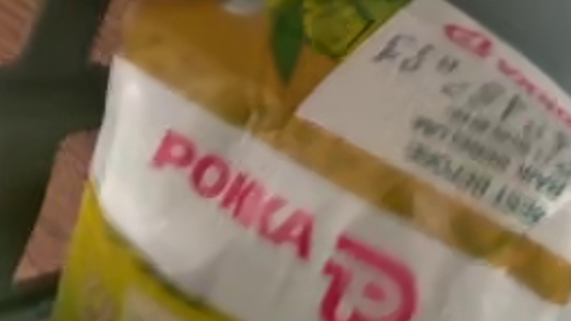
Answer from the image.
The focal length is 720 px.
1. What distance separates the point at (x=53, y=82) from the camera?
about 9.1 centimeters
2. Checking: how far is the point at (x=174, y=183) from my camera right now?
about 7.6 centimeters
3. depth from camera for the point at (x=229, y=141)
about 7.2 centimeters
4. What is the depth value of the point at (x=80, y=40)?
about 9.0 centimeters
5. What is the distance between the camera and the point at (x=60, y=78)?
about 9.1 centimeters
